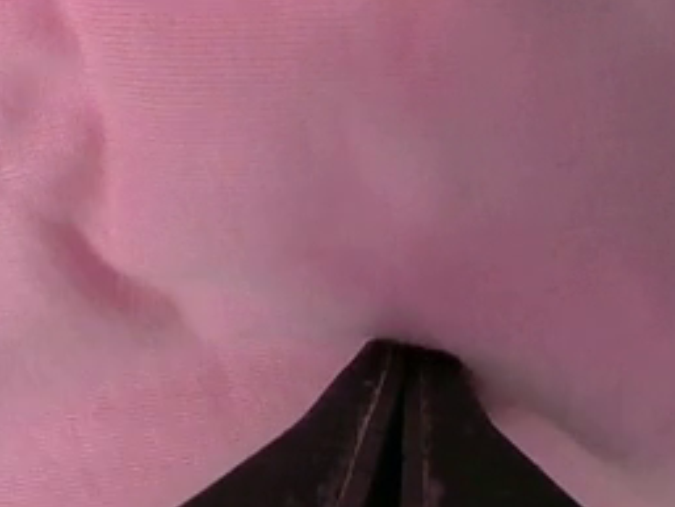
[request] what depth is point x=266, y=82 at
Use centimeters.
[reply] The camera is 14.0 cm from point x=266, y=82.
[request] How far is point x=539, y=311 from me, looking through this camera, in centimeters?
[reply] Point x=539, y=311 sits about 14.5 cm away.
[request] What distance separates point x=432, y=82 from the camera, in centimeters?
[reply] The depth is 13.6 cm.
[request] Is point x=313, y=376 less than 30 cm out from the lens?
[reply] yes
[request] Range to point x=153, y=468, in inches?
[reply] Maybe 6.7 in.
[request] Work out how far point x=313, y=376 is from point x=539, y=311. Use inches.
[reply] They're about 1.4 in apart.
